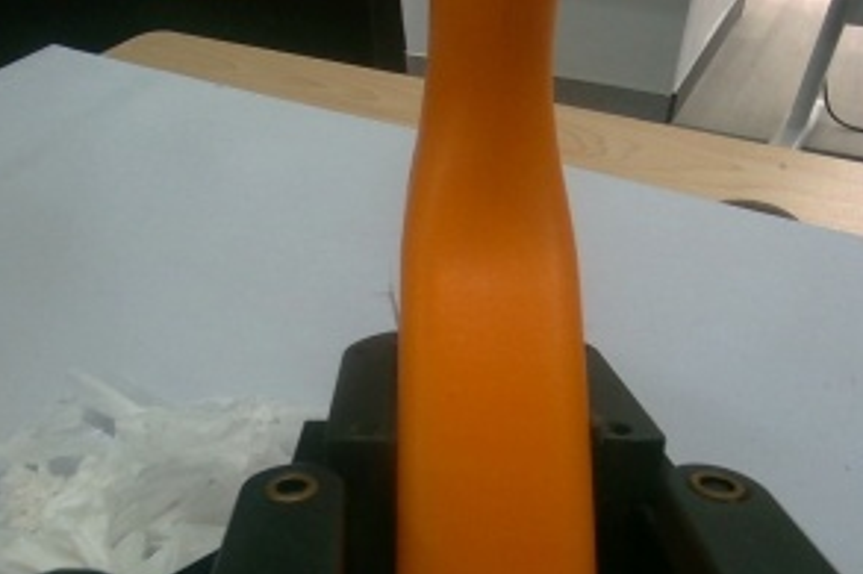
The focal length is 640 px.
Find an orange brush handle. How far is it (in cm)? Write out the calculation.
Position in the image: (493, 475)
Opposite edges: (402, 350), (581, 350)
Size in pixels = 581 − 402 = 179 px
True size ≈ 2.2 cm
Depth = focal length × true size / size in pixels = 640 × 2.2 / 179 = 7.9 cm
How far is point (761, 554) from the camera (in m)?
0.060
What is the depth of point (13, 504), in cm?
18.0
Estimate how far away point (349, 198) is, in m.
0.334
